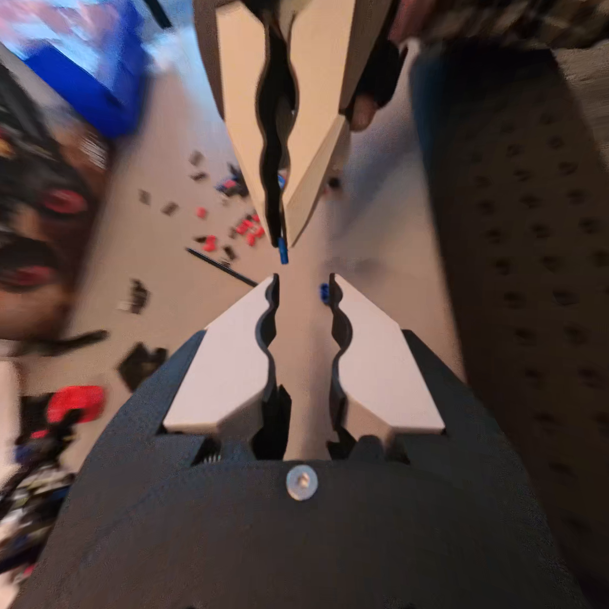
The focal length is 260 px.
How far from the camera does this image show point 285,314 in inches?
8.07

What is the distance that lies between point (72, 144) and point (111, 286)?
0.559ft

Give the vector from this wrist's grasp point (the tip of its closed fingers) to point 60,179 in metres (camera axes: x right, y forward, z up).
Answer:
(-0.257, 0.118, 0.116)

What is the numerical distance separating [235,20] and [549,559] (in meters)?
0.20

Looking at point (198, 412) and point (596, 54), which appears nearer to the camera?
point (198, 412)

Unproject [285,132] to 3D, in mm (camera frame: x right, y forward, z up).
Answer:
(-11, 148, 100)

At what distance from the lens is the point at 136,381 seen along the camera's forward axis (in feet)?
0.72

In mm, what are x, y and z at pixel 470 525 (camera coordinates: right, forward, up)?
(28, 44, -38)

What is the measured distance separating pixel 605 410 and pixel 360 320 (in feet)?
0.44

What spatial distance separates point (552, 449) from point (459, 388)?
10.4 cm

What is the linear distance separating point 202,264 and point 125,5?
0.41 metres

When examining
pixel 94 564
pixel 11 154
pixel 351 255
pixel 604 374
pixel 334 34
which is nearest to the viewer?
pixel 94 564

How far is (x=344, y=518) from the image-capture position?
0.04 m

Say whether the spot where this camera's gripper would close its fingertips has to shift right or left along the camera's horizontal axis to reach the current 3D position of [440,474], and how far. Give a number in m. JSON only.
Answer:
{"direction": "right", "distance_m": 0.028}

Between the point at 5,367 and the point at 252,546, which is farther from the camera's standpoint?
the point at 5,367

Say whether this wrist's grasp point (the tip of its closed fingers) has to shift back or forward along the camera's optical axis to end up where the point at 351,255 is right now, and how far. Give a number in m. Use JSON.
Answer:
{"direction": "forward", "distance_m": 0.054}

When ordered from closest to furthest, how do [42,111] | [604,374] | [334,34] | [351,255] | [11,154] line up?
[334,34]
[604,374]
[351,255]
[11,154]
[42,111]

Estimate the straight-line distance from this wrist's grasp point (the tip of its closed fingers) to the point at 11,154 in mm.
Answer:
304

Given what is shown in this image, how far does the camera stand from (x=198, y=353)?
0.273ft

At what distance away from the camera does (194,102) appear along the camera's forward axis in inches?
12.81

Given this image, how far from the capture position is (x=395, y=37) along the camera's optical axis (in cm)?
13.4

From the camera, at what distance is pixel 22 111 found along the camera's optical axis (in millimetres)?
243

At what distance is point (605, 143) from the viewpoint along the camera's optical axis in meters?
0.82

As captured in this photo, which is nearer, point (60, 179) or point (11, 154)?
point (11, 154)

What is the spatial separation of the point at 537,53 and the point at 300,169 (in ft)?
0.75

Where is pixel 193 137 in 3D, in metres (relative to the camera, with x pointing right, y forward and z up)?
(-0.132, 0.304, 0.199)

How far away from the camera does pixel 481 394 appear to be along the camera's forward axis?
145 mm
